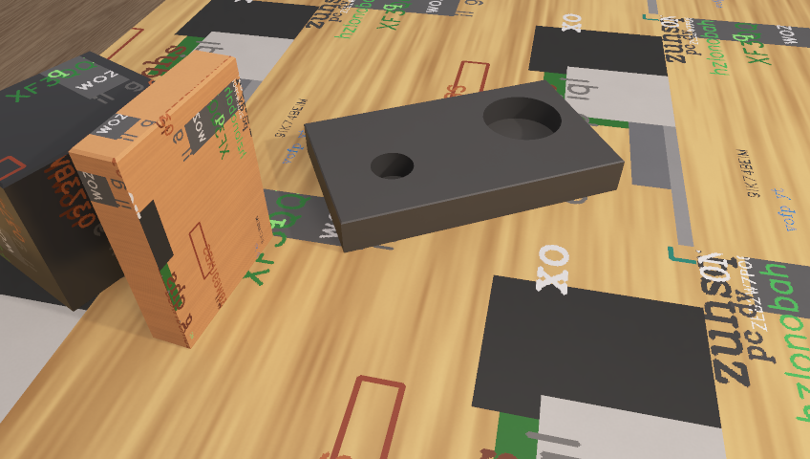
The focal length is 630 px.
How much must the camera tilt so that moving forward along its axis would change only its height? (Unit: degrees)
47
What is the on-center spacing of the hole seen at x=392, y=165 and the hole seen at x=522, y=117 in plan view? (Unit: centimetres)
6.6
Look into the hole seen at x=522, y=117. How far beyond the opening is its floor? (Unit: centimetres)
1.2
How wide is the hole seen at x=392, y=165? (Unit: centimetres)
1.8
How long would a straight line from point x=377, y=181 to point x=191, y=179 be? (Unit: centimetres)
8.0
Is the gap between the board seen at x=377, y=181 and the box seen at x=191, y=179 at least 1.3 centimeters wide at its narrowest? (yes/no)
Yes.
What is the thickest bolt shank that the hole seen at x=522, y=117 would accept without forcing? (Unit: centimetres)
3.4
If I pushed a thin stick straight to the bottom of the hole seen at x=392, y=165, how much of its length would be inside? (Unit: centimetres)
1.2
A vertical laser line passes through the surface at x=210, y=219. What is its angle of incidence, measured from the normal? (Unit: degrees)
90
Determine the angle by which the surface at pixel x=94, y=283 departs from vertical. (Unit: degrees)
0
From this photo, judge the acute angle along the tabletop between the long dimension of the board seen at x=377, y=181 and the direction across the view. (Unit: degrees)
18
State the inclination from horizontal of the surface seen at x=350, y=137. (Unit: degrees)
0
